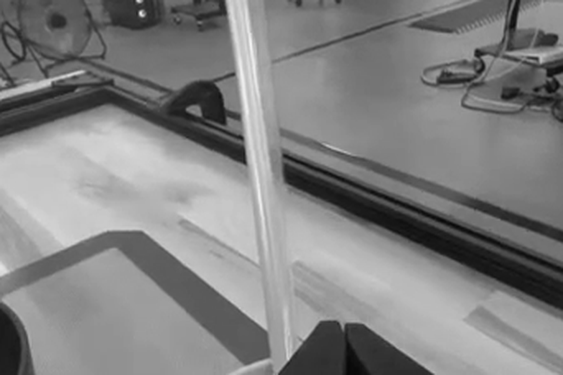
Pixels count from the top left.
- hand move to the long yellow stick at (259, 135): 1.9 centimetres to the left / 3.6 centimetres up / 4.4 centimetres forward.
